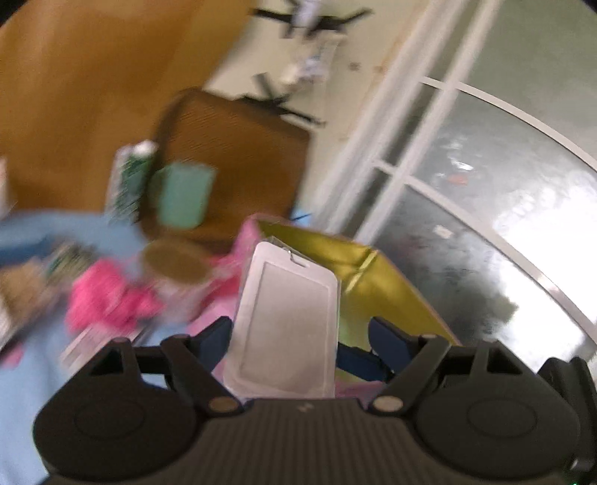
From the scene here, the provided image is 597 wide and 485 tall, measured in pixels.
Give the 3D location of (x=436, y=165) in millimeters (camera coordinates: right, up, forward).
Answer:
(289, 199, 541)

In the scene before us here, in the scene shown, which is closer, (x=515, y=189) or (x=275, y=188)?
(x=515, y=189)

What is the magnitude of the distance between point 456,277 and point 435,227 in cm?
11.6

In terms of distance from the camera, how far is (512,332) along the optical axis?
42.7 cm

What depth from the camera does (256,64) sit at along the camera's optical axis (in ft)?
1.358

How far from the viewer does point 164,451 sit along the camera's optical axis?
42 millimetres

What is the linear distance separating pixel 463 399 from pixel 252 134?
1.707 feet

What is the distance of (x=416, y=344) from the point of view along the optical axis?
10.2 centimetres

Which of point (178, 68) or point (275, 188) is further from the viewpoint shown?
point (275, 188)

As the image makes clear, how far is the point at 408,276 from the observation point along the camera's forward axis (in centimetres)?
59.4

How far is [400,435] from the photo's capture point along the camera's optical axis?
0.049m

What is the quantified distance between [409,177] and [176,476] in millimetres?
641

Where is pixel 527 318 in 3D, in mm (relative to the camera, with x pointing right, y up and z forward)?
(437, -125, 406)

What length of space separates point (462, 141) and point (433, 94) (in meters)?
0.163

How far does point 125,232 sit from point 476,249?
0.630 metres

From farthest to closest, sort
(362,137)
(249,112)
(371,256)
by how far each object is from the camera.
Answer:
(362,137) > (371,256) > (249,112)

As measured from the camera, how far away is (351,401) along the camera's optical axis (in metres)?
0.062

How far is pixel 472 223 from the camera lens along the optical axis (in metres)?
0.487

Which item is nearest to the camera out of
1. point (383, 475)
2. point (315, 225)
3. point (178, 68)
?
point (383, 475)

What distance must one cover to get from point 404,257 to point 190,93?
54.5 cm

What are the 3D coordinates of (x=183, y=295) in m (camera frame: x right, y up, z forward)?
(-0.117, -0.039, 0.247)

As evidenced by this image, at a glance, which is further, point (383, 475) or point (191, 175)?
point (191, 175)

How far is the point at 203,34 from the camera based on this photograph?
0.308 m
